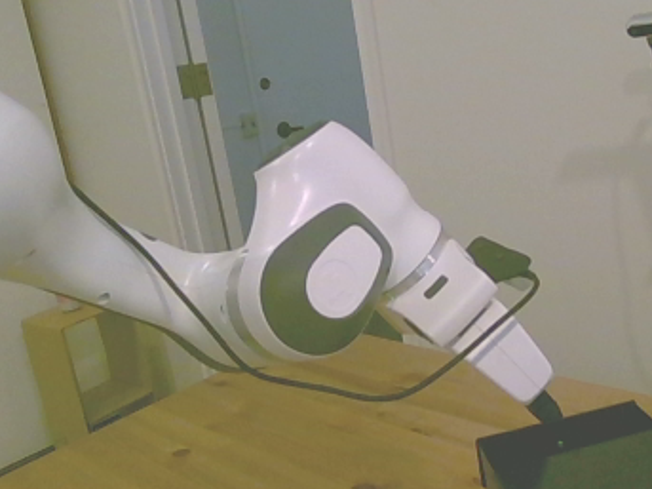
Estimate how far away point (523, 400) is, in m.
0.555
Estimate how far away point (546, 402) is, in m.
0.666
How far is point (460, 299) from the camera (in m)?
0.543
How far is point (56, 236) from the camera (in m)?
0.464
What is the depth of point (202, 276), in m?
0.572
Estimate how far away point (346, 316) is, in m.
0.503
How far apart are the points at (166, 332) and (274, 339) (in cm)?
12.6
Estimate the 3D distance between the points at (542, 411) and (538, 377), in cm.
12.5
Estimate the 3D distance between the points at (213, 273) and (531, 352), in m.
0.246
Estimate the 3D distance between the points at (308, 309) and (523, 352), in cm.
16.4
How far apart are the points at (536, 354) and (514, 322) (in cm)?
3.1
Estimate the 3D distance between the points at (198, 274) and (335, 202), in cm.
13.0
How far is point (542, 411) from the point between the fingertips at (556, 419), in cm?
2.7
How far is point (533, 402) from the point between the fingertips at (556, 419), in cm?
4.3
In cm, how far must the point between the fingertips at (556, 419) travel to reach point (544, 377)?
14.8
